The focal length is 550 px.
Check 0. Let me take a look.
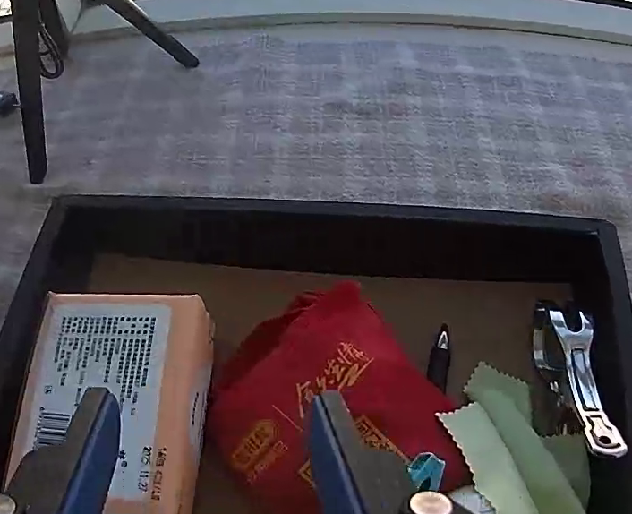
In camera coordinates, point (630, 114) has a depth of 0.391 m.
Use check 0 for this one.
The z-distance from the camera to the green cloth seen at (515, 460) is 0.228 m.
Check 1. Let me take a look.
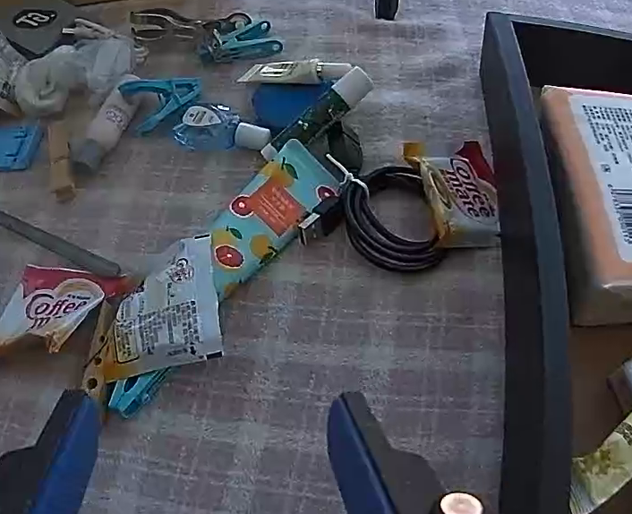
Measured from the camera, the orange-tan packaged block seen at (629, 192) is 0.220 m away.
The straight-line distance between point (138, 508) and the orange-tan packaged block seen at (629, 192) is 0.255 m.
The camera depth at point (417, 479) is 0.086 m.
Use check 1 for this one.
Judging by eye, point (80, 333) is 0.253 m from the camera.
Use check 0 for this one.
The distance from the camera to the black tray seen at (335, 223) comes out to 0.292 m.
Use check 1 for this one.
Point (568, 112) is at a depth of 0.246 m.
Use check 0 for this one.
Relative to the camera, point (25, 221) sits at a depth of 0.356 m.
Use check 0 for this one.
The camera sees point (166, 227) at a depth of 0.307 m.
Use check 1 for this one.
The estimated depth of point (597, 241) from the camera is 0.213 m.
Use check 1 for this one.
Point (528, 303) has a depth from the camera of 0.218 m.
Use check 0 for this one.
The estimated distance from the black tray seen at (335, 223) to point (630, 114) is 0.288 m.
